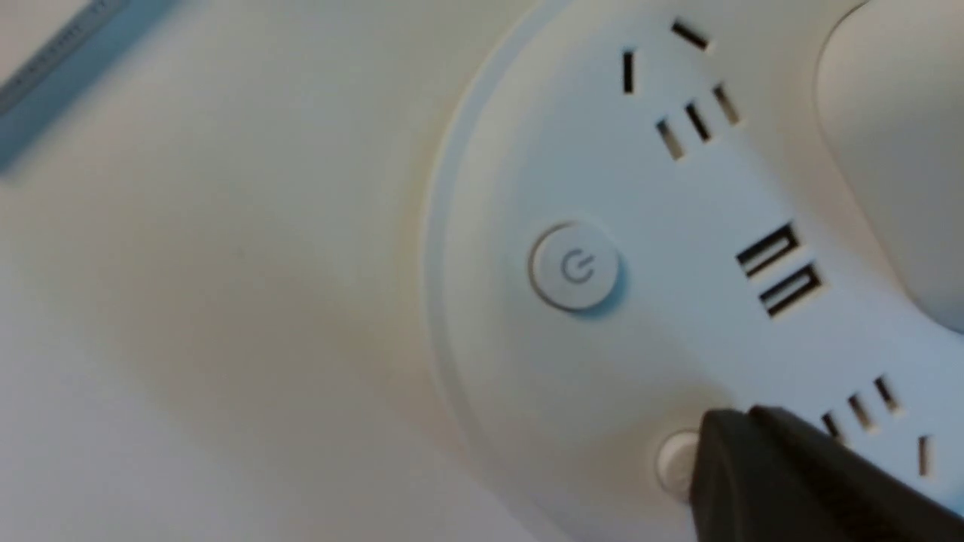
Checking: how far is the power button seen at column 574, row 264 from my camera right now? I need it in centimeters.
11.5 centimeters
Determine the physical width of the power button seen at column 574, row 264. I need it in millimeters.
15 millimeters
